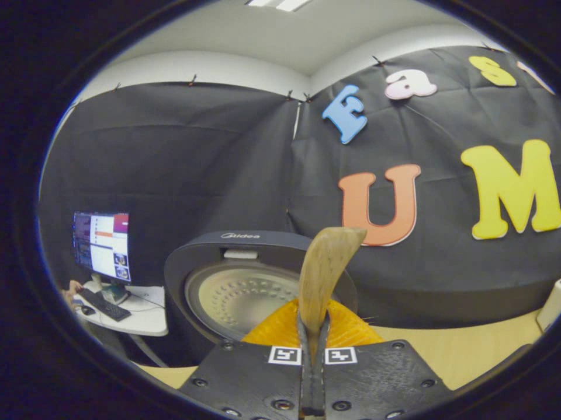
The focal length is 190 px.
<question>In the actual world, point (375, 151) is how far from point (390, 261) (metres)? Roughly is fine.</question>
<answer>around 0.47 m</answer>
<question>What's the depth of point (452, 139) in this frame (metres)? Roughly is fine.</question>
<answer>around 0.39 m</answer>
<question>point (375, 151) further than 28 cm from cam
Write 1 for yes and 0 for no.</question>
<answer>1</answer>
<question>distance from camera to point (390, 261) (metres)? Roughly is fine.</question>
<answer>around 0.54 m</answer>
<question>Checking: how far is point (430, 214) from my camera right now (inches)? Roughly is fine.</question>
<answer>around 18 in</answer>
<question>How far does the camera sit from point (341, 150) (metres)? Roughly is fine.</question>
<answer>around 0.78 m</answer>
